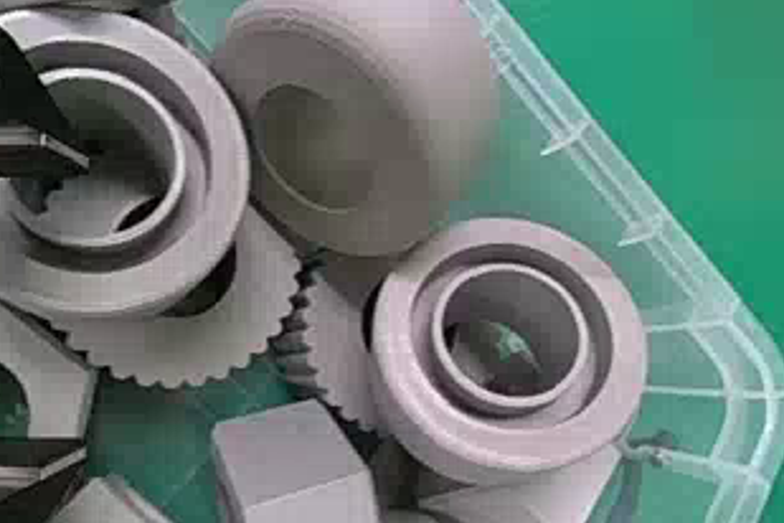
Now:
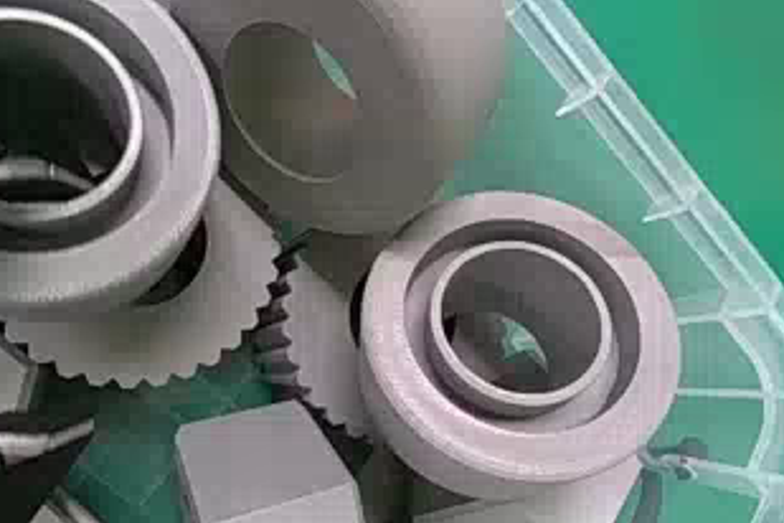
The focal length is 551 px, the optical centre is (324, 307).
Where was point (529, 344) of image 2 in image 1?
[522, 346]
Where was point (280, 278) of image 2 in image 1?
[300, 292]
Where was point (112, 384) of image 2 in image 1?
[158, 385]
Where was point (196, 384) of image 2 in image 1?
[228, 384]
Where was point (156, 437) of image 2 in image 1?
[191, 430]
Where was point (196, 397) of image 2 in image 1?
[228, 395]
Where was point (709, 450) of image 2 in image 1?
[679, 442]
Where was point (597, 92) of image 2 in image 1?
[576, 137]
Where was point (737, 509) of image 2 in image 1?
[701, 492]
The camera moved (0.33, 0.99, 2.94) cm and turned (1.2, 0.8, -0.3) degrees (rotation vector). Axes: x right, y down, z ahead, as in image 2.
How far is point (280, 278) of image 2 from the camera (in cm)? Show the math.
Match in image 1: (300, 292)
Lens distortion: small
With the camera's turn undone = (300, 292) rotated by (-1.2, -0.8, 0.3) degrees = (292, 303)
Disparity in y = 303 - 278 = 25 px
Pixels from centre = 303 - 307 = -4 px
Depth = (focal length × move down - pixels from centre × move ahead) / disparity = (551 × 0.99 - (-4) × 2.94) / 25 = (545.49 - (-11.76)) / 25 = 557.25 / 25 = 22.3 cm
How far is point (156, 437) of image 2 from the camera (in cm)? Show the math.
Match in image 1: (191, 430)
Lens distortion: small
With the camera's turn undone = (191, 430) rotated by (-1.2, -0.8, 0.3) degrees = (181, 442)
Disparity in x = 181 - 156 = 25 px
Pixels from centre = 181 - 324 = -143 px
Depth = (focal length × move right - pixels from centre × move ahead) / disparity = (551 × 0.33 - (-143) × 2.94) / 25 = (181.83 - (-420.42)) / 25 = 602.25 / 25 = 24.1 cm
